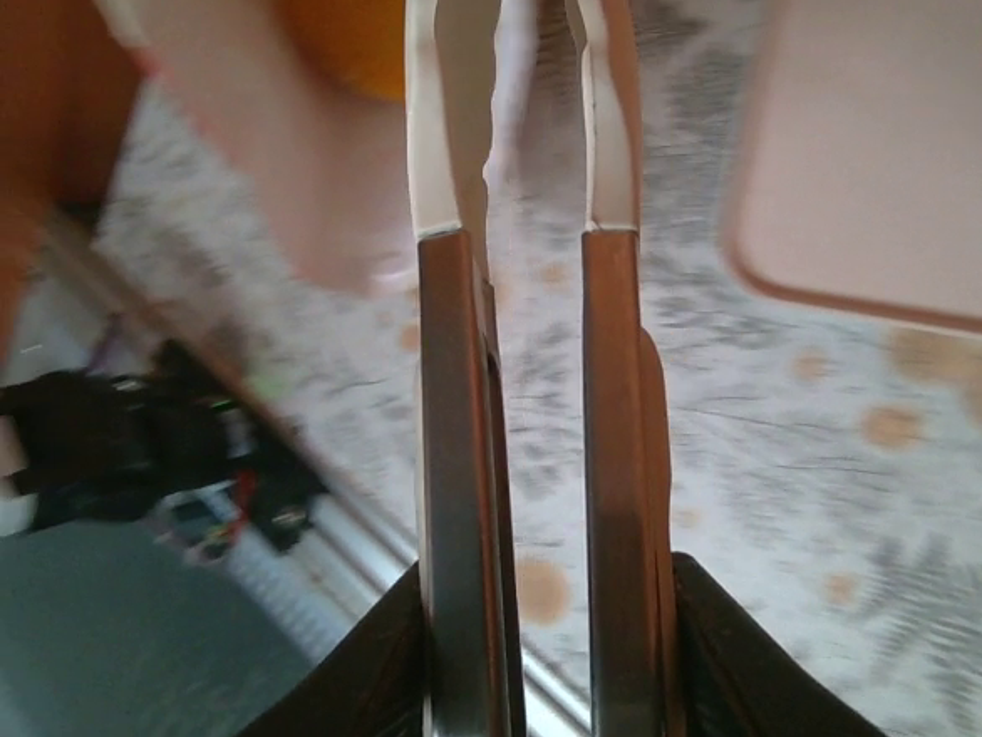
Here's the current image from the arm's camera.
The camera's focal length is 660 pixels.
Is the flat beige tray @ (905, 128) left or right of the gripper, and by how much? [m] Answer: 0.16 m right
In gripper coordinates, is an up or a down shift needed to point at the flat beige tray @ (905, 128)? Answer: up
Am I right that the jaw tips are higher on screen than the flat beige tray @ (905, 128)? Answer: no
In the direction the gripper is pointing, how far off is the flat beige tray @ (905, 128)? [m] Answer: 0.23 m
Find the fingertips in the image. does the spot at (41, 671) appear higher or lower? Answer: lower
